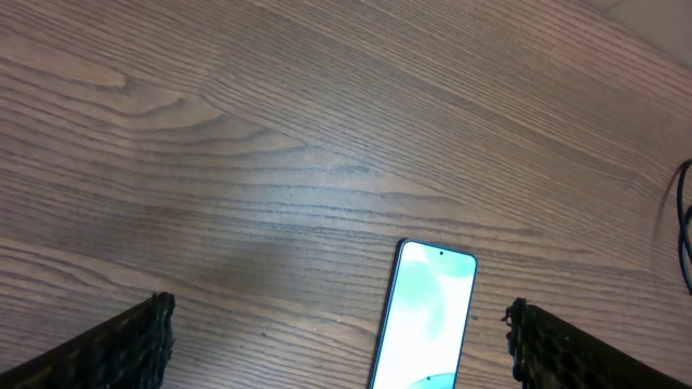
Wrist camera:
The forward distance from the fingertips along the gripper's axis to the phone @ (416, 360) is 5.0 inches.
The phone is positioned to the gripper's right.
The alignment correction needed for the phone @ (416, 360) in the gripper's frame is 2.3 inches right and 6.9 inches down.
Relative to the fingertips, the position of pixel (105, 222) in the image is higher.
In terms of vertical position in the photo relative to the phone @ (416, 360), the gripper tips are further up.
